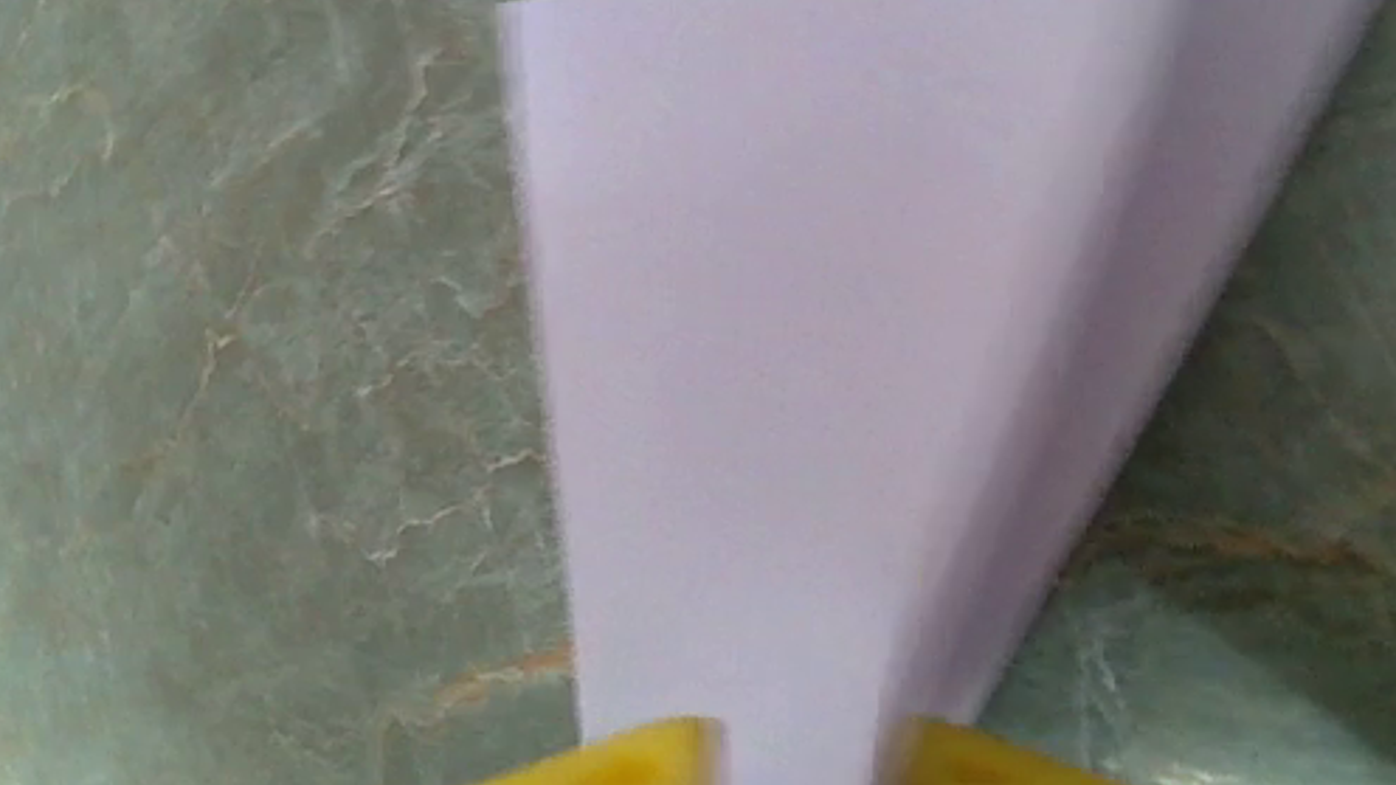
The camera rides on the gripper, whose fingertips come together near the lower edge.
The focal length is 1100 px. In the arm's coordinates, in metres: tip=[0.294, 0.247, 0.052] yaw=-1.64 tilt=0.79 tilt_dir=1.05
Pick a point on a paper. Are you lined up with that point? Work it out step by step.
Paper: at (890, 209)
Where the gripper would land if it went straight down: (1013, 648)
Error right in the image ≈ -0.015 m
Error up in the image ≈ 0.047 m
Image right, in the arm's axes = (cos(yaw), sin(yaw)) = (cos(-1.64), sin(-1.64)) = (-0.069, -0.998)
Image up, in the arm's axes = (-sin(yaw), cos(yaw)) = (0.998, -0.069)
Move = error right × image right + error up × image up = -0.015 × (-0.069, -0.998) + 0.047 × (0.998, -0.069) = (0.048, 0.012) m
Goal = tip + move = (0.294, 0.247) + (0.048, 0.012) = (0.342, 0.259) m
Length of the move = √(0.048² + 0.012²) = 0.049 m
Lined up (within 0.02 m)? 0.049 ≥ 0.02, so no
